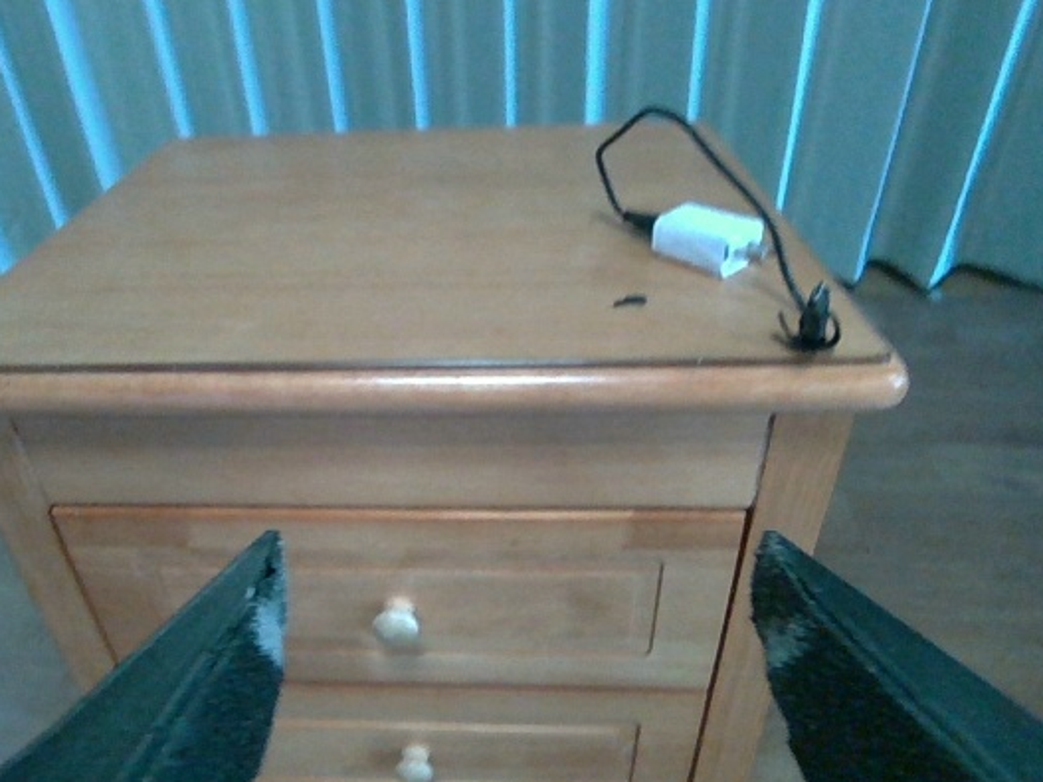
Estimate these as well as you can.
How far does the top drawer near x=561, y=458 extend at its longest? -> 370 millimetres
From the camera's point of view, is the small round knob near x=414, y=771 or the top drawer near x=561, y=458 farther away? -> the small round knob
